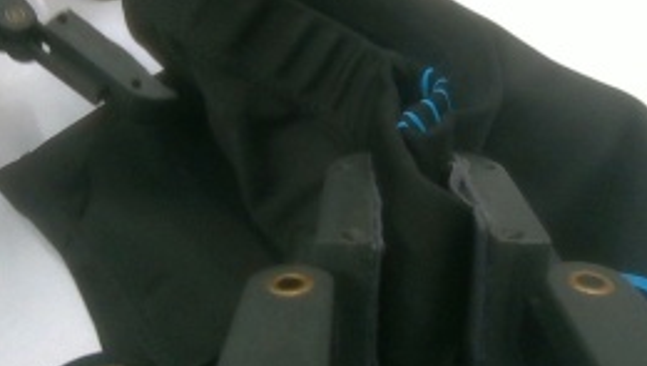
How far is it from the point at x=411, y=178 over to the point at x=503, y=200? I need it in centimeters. 1.7 cm
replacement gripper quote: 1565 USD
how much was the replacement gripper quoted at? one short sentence The replacement gripper was quoted at 1565 USD.
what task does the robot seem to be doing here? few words Handling a dark garment
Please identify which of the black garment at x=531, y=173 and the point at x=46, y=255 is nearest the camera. The black garment at x=531, y=173
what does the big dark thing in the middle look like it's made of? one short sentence It looks like it's made of soft fabric.
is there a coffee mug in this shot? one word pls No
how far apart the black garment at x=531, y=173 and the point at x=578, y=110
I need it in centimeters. 2.4 cm
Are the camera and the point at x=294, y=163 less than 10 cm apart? No
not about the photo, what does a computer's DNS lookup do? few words Turns domain names into IP addresses
